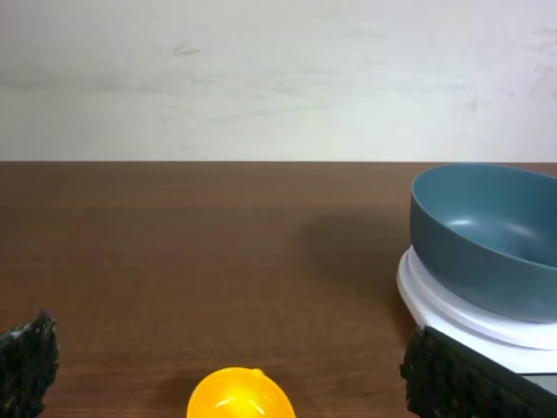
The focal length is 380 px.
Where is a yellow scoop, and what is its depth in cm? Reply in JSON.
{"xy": [238, 394], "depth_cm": 24.1}
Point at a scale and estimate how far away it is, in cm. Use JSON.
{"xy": [555, 353], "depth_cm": 27.2}
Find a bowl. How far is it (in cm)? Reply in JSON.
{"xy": [508, 225], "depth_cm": 36.4}
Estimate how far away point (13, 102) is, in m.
0.568
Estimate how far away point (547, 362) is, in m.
0.266
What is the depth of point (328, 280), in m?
0.373
